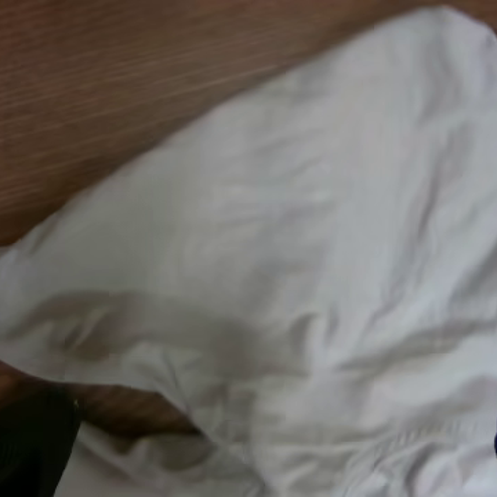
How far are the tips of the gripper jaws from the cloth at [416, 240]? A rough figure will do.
23cm.

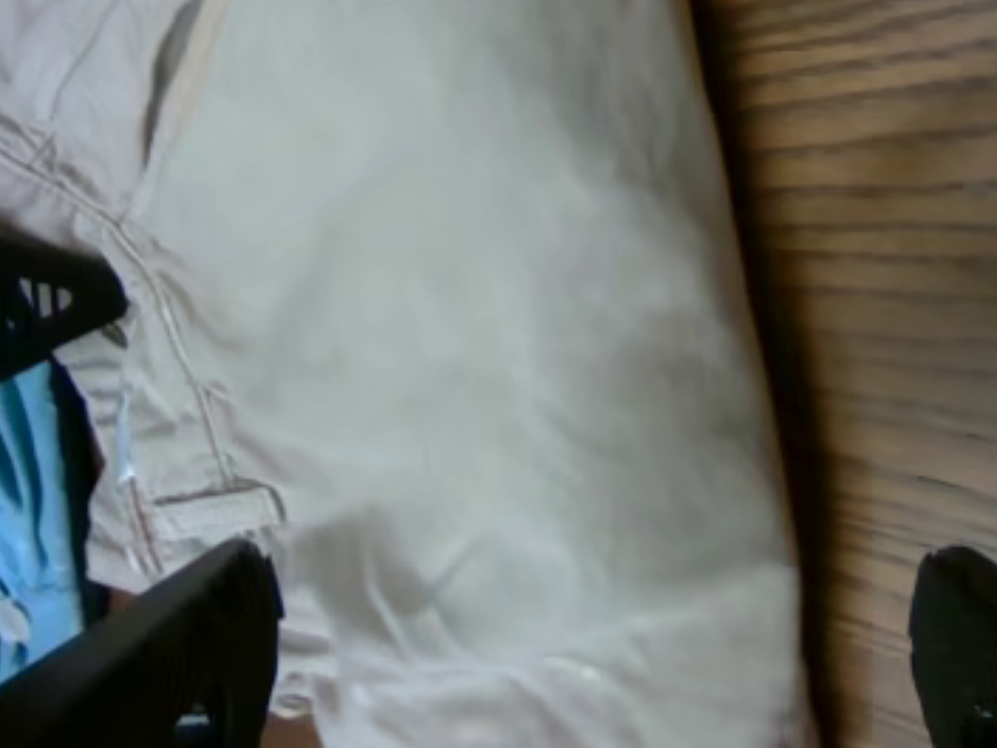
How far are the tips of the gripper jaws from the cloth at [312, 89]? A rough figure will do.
16cm.

